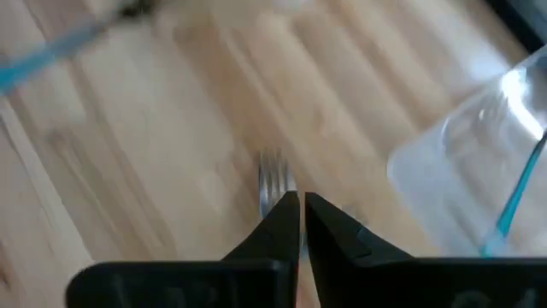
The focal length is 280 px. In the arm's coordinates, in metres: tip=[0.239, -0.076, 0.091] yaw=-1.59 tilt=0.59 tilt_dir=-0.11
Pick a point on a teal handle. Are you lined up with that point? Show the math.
Teal handle: at (513, 197)
Spot straight below the gripper: (283, 211)
Offset right in the image ~ 0.194 m
Offset up in the image ~ 0.012 m
Image right, in the arm's axes = (cos(yaw), sin(yaw)) = (cos(-1.59), sin(-1.59)) = (-0.019, -1.000)
Image up, in the arm's axes = (-sin(yaw), cos(yaw)) = (1.000, -0.019)
Move = offset right * image right + offset up * image up = 0.194 * (-0.019, -1.000) + 0.012 * (1.000, -0.019) = (0.008, -0.194) m
Target = tip + move = (0.239, -0.076) + (0.008, -0.194) = (0.247, -0.270) m
Distance to move = sqrt(0.008**2 + (-0.194)**2) = 0.194 m
Lined up (within 0.02 m)? 0.194 >= 0.02, so no
